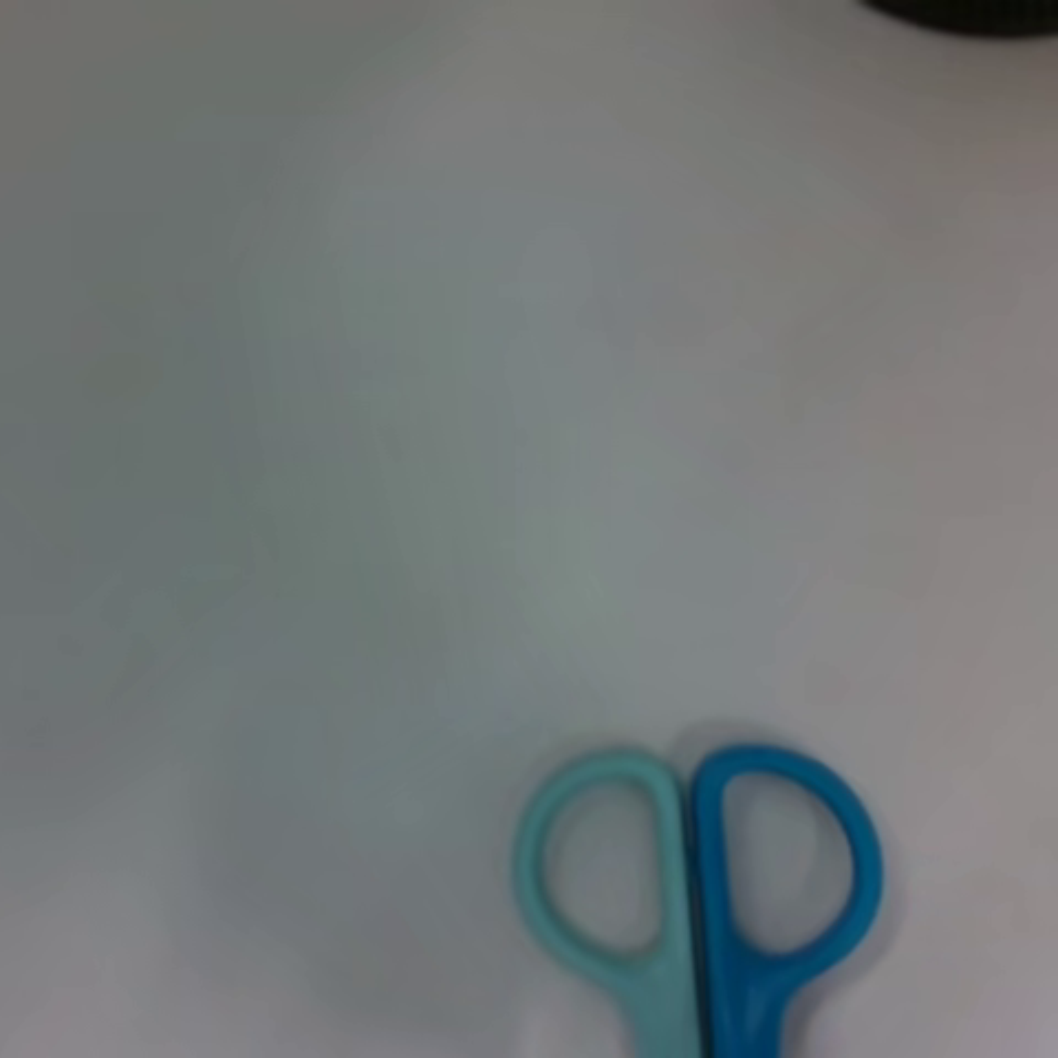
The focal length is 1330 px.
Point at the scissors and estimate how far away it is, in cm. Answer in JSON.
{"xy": [702, 992], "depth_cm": 20.1}
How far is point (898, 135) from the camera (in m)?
0.217
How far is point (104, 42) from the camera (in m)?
0.238
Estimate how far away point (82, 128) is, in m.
0.236
